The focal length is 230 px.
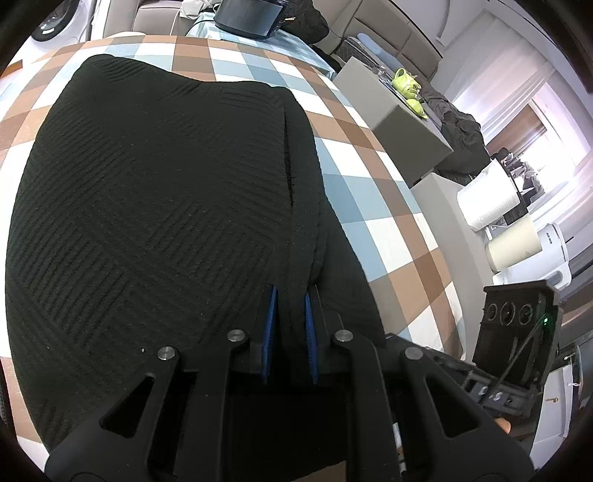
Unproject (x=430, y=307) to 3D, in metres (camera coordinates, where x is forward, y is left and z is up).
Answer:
(0.274, -0.208, -0.111)

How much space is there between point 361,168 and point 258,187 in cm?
22.2

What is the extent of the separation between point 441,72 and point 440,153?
3380mm

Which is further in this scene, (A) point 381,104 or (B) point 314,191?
(A) point 381,104

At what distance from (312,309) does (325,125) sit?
34.1cm

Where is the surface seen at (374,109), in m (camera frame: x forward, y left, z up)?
(0.677, -0.301, 0.430)

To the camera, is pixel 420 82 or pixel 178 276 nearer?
pixel 178 276

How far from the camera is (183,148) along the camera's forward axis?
17.2cm

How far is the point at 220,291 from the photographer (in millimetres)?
141

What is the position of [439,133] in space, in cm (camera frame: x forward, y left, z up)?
(82.9, -70.8, 46.4)

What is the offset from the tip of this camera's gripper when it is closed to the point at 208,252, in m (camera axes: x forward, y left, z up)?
(0.018, 0.054, 0.021)

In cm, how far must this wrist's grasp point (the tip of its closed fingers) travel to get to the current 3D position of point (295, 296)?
2.3

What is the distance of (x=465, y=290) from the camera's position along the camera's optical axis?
1.035 feet

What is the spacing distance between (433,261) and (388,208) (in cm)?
12.6

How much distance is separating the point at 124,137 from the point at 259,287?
16.8 centimetres

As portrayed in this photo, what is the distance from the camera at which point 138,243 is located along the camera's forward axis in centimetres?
12.7

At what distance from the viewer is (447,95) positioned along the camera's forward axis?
2464 millimetres

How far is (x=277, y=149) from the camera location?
208mm

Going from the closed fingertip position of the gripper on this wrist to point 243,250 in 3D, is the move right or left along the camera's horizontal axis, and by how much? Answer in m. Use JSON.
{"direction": "left", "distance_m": 0.032}

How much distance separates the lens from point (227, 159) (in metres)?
0.187

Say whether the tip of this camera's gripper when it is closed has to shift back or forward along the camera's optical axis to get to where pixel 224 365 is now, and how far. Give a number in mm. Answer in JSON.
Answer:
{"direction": "back", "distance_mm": 68}

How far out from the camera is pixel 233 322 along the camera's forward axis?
0.136 meters

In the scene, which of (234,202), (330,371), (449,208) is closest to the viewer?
(330,371)

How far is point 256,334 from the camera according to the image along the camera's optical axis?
8.1cm

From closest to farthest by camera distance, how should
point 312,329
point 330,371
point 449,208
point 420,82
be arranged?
point 330,371 → point 312,329 → point 449,208 → point 420,82

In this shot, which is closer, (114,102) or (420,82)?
(114,102)

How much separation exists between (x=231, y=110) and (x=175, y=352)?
223 mm
